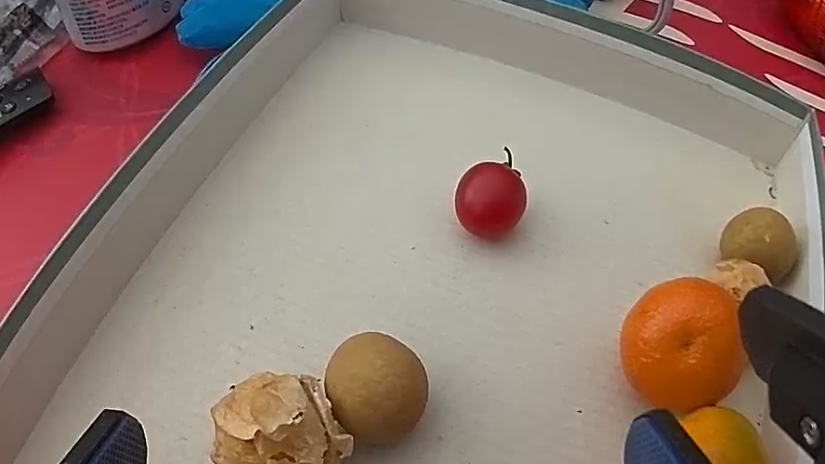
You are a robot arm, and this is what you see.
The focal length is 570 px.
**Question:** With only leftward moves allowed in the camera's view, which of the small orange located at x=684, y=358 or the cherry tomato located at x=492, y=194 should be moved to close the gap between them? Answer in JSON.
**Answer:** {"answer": "the small orange"}

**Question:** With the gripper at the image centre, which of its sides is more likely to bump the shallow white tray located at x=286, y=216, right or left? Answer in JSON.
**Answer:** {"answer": "left"}

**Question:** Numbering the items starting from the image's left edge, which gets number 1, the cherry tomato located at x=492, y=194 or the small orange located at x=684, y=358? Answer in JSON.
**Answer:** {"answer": "the cherry tomato"}

